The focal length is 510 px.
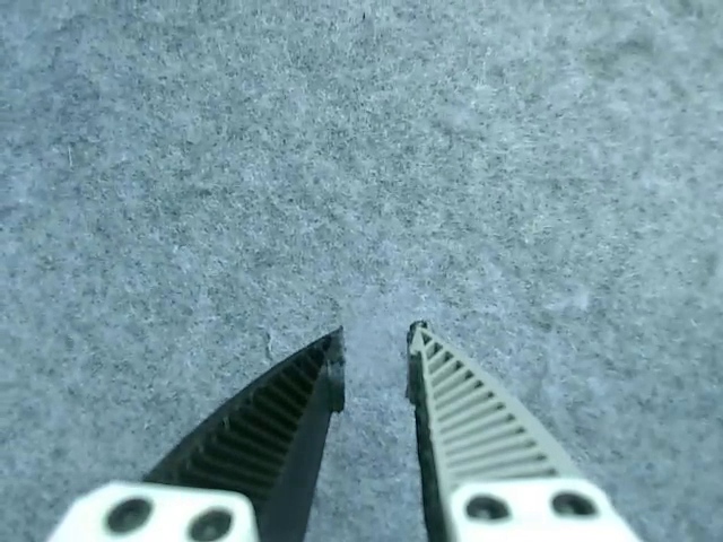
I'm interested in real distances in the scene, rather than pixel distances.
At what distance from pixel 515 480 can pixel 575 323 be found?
93mm

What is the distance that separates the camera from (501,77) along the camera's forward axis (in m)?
0.163

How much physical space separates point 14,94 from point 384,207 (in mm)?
130

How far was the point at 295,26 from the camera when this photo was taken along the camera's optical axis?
0.167 m

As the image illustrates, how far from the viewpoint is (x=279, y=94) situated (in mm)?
166

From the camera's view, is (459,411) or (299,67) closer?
(459,411)

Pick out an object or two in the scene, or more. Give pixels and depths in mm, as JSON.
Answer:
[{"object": "grey carpet", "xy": [338, 134], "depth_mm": 165}]

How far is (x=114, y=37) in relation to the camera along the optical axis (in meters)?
0.169

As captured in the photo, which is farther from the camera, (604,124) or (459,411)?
(604,124)

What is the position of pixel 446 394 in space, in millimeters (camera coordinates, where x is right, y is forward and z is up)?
(16, 102, -24)

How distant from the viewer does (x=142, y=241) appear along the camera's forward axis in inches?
6.55

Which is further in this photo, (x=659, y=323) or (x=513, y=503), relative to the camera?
(x=659, y=323)

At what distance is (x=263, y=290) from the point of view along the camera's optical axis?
16.3 cm

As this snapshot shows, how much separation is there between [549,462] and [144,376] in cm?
13.0

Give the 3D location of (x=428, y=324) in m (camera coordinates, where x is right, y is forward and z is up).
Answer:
(0.020, 0.161, -0.016)

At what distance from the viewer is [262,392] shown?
105 millimetres

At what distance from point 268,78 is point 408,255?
0.074 meters

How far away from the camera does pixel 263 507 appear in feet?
0.260
